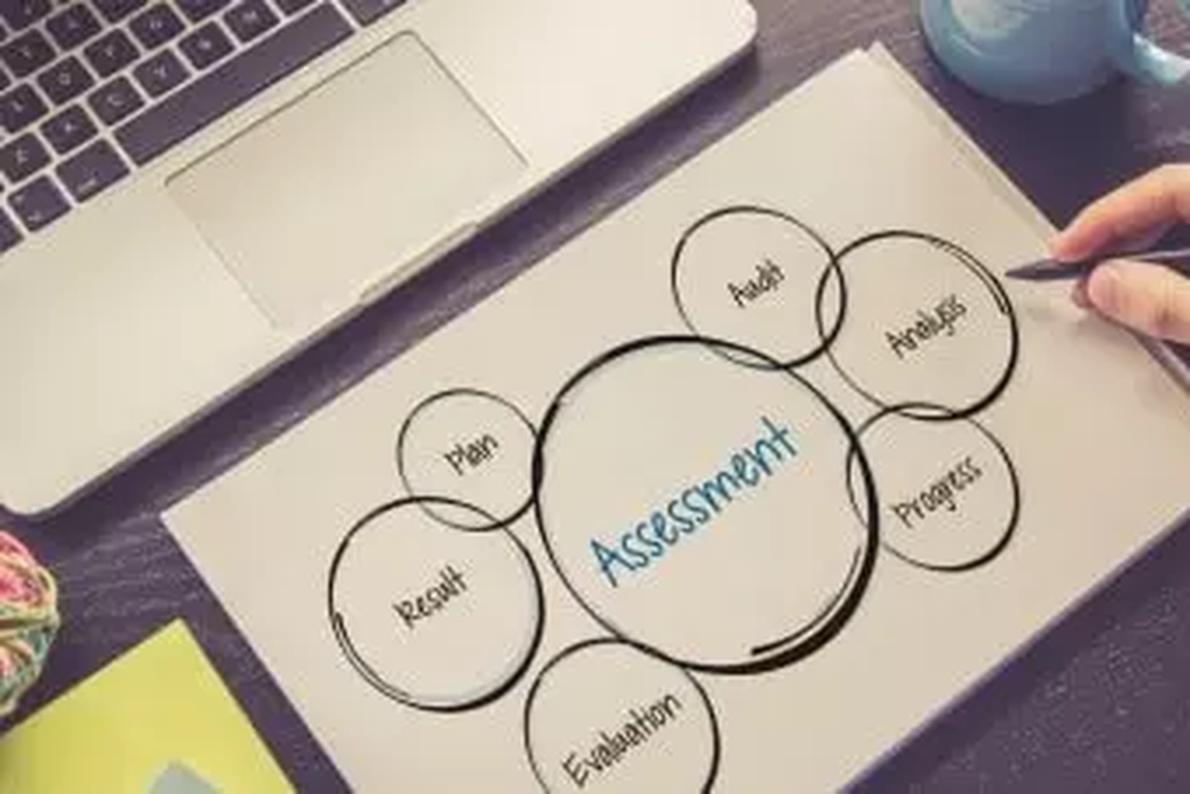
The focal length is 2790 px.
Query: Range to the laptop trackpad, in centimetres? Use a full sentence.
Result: Measured from the camera, the laptop trackpad is 98.0 centimeters away.
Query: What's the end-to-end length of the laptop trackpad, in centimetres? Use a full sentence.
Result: The maximum extent of the laptop trackpad is roughly 10.4 centimeters.
